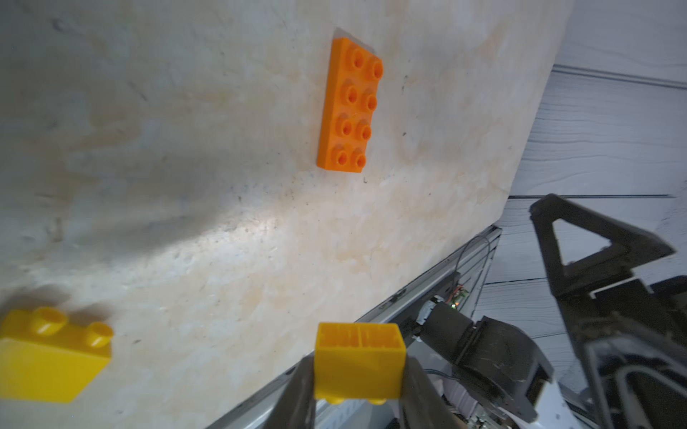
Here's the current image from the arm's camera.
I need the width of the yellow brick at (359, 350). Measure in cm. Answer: About 3.1 centimeters, judging by the image.
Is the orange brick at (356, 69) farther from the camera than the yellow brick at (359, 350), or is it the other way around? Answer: The orange brick is more distant.
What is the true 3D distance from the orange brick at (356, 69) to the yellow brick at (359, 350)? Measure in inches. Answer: About 4.9 inches, straight-line.
